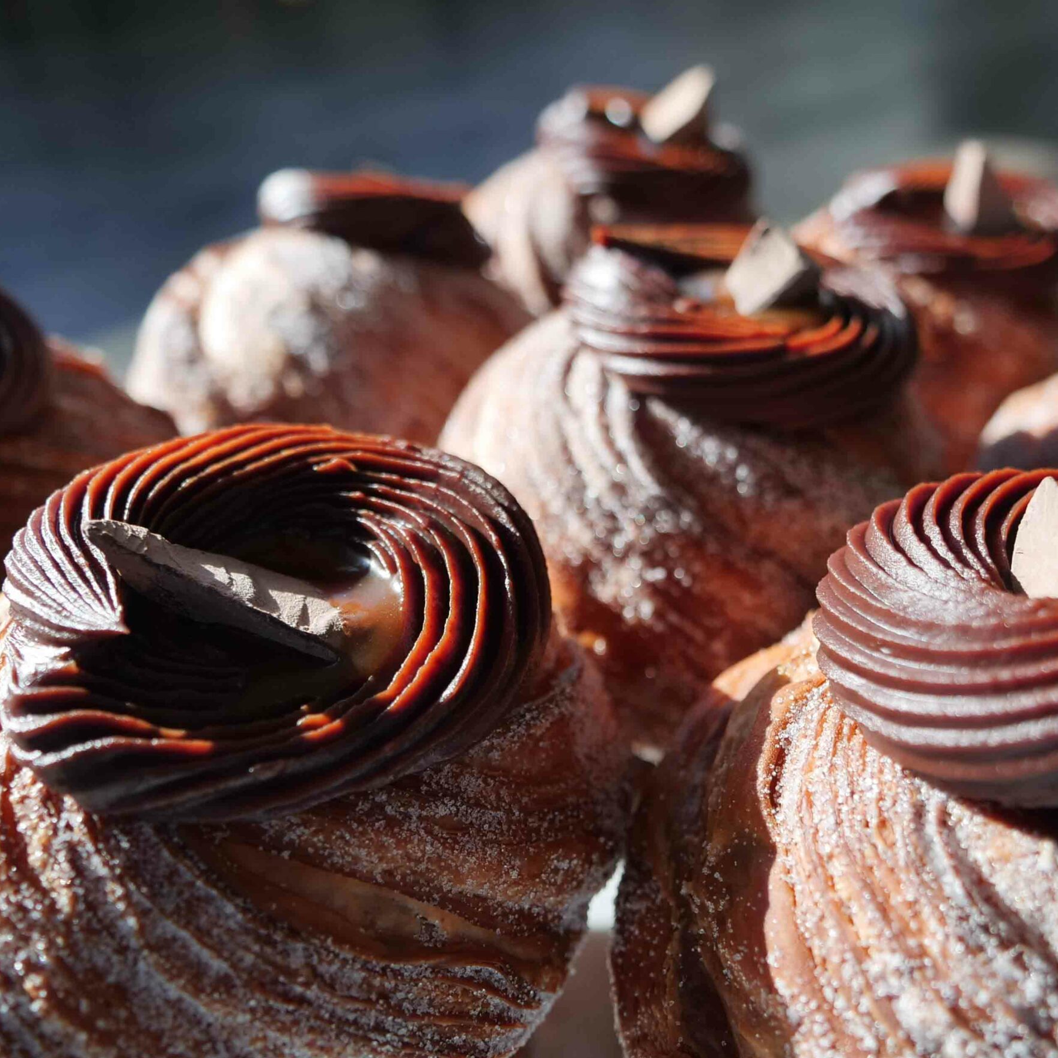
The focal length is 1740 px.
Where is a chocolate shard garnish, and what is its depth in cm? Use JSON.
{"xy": [221, 588], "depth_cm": 15.1}
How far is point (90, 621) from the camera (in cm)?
14.8
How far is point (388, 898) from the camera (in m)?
0.155
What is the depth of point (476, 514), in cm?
16.7
